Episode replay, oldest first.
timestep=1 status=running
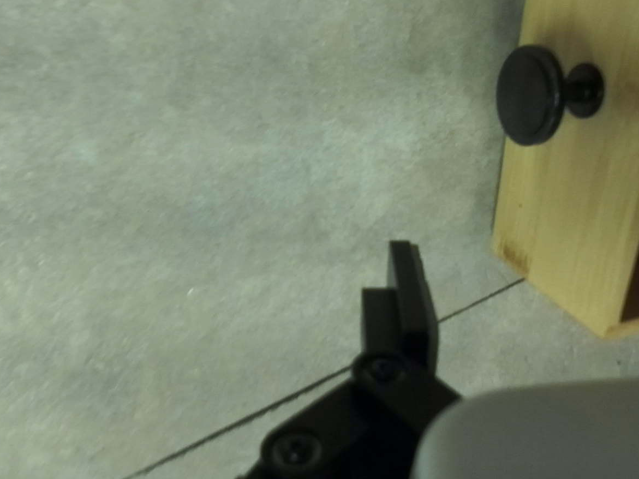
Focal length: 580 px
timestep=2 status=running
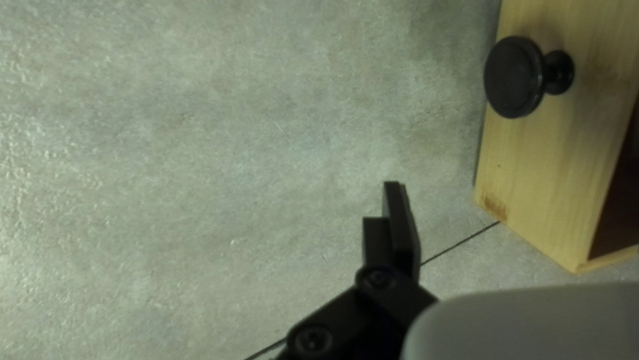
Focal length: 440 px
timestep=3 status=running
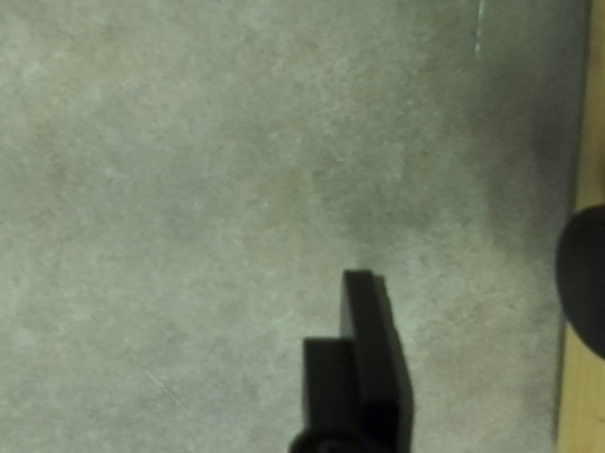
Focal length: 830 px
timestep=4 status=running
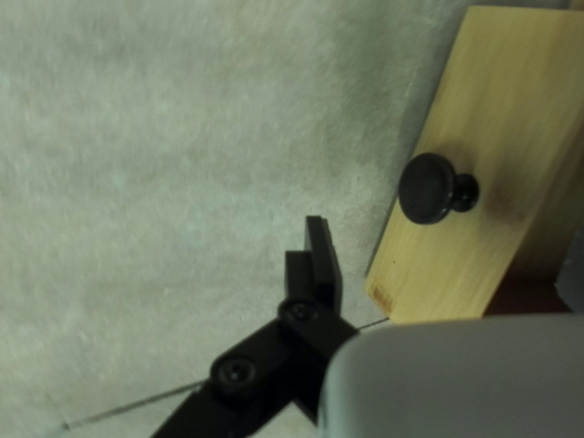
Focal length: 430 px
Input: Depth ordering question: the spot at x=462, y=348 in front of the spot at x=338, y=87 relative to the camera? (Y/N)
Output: Y
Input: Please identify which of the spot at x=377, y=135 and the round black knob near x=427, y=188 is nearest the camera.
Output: round black knob near x=427, y=188
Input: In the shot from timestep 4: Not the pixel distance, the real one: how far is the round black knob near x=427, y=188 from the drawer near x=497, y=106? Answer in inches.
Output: 1.7
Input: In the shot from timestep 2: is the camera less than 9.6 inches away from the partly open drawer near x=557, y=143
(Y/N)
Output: Y
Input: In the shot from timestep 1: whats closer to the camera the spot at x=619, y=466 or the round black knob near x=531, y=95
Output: spot at x=619, y=466
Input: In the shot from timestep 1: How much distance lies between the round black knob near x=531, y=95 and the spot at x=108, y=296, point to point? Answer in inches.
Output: 6.3
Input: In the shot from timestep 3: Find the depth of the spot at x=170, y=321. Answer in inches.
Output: 7.0
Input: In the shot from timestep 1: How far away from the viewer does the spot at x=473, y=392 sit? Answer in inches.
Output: 12.1
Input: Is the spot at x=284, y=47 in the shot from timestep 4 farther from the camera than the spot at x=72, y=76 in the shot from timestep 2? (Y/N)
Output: Y
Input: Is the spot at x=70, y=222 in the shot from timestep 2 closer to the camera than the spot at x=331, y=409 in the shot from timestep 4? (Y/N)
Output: N
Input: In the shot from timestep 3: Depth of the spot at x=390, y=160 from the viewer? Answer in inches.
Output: 7.4
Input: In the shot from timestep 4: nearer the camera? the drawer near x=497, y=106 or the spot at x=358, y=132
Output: drawer near x=497, y=106
